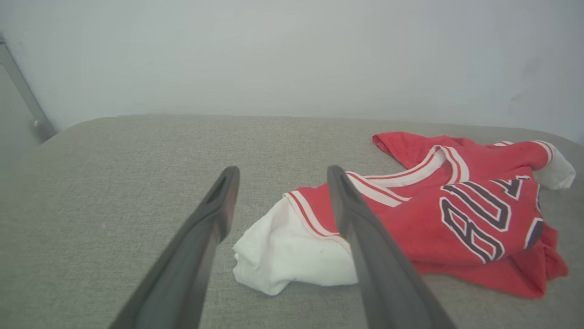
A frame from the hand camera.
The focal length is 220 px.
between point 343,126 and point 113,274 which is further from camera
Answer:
point 343,126
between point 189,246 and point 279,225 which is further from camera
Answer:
point 279,225
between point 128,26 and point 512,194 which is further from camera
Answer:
point 128,26
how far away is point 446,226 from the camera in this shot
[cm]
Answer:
17.3
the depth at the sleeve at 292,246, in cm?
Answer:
17.0
